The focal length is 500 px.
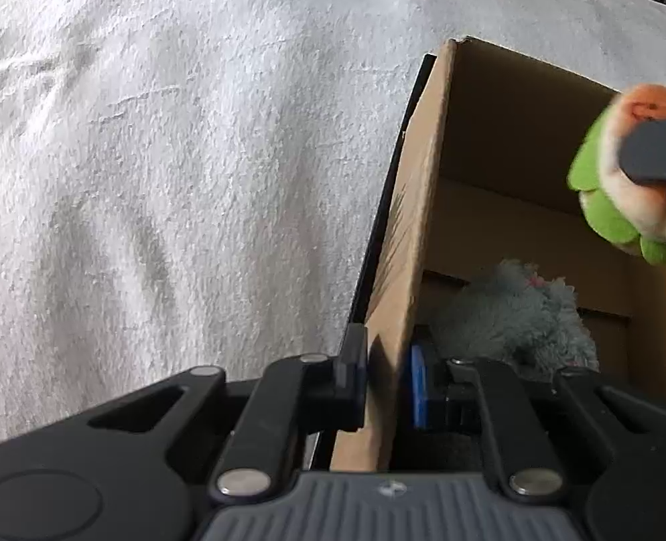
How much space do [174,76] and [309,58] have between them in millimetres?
97

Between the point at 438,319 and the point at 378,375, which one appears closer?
the point at 378,375

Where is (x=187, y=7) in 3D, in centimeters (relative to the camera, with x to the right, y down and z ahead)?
(-12.6, -21.3, 35.9)

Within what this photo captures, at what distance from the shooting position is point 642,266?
0.232 m

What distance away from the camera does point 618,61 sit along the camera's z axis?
0.402 meters

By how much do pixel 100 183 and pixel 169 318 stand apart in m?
0.096

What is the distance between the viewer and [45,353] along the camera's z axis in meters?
0.203

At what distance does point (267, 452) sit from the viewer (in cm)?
6.9

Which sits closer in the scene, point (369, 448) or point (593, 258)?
point (369, 448)

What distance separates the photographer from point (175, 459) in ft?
0.230

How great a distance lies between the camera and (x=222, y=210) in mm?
252

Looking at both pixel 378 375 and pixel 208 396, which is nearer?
pixel 208 396

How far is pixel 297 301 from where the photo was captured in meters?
0.230

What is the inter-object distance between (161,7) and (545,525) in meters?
0.428

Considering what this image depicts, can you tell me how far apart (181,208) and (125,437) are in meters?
0.196

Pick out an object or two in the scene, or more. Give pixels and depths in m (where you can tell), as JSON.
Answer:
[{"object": "open cardboard box", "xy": [405, 214]}, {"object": "fluffy grey plush", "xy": [510, 315], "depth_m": 0.161}, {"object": "burger plush", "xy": [631, 187], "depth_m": 0.114}, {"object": "white cover", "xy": [128, 140], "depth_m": 0.275}]

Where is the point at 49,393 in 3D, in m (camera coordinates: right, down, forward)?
(-0.128, 0.058, 0.195)

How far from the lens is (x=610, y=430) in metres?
0.067
